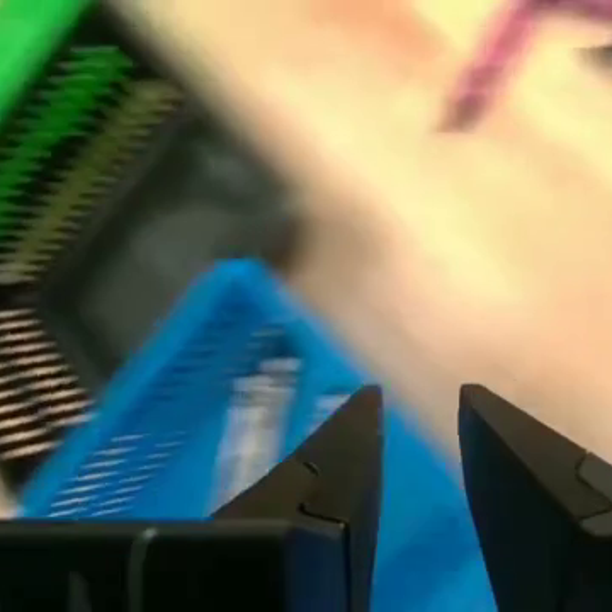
**Swinging the camera to the right, is the blue tray seen at (130, 470) lost from view earlier or later than the middle of the current shot?**
Earlier

**Suppose a robot must pull the blue tray seen at (130, 470), not push it, so it ends up further off-centre in the image. Which side of the blue tray seen at (130, 470) should the gripper hold, left or right?**
Left

